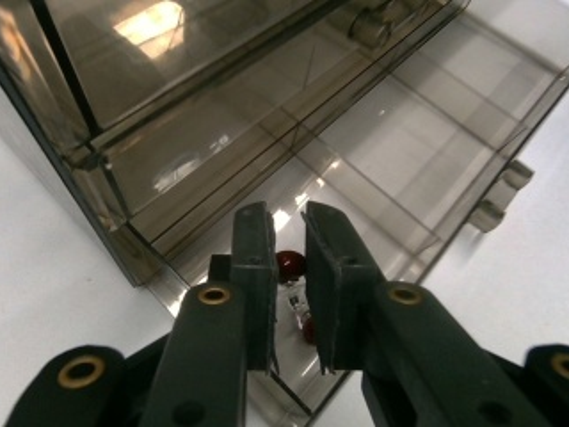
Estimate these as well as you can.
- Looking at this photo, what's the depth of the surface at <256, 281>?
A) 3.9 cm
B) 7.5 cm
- B
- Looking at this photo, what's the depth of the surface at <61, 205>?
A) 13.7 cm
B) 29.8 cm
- A
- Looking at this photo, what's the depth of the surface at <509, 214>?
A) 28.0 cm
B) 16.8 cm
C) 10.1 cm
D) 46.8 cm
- B
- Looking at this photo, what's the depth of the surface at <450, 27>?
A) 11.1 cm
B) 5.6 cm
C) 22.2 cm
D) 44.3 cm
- C
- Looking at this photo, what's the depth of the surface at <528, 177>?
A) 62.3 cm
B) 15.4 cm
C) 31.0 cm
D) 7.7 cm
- B
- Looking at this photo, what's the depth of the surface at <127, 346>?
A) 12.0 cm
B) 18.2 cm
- A
